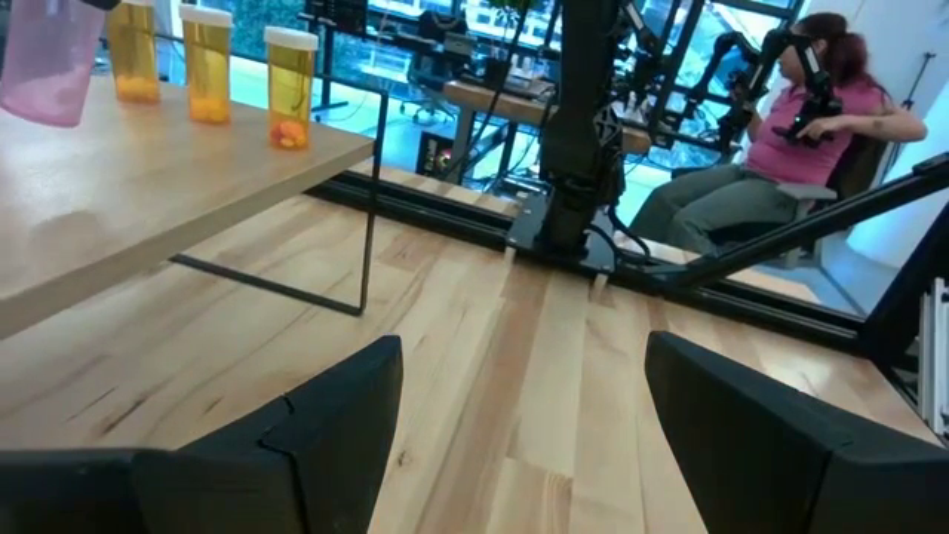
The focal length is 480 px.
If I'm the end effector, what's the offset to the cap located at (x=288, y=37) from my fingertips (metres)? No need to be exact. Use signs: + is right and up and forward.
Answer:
[-0.11, 0.08, 0.18]
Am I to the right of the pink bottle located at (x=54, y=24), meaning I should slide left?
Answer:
Yes
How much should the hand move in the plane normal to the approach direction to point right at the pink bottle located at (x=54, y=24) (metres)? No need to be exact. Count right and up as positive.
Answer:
[-0.16, 0.08]
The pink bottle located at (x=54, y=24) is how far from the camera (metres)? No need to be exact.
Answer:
0.17
